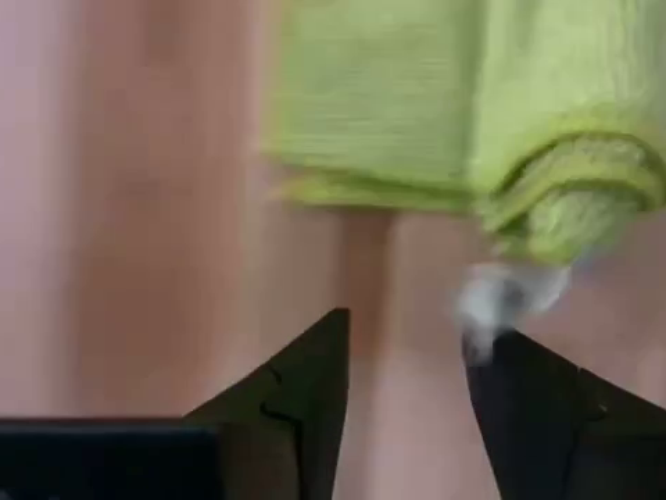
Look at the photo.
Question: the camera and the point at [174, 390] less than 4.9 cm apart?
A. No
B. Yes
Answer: A. No

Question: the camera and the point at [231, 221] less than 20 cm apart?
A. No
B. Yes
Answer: B. Yes

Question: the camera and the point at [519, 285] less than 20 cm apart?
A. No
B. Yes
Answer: B. Yes

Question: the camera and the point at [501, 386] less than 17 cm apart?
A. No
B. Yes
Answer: B. Yes

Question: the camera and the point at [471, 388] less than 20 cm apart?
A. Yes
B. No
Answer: A. Yes

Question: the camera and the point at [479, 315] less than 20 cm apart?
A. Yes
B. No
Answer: A. Yes

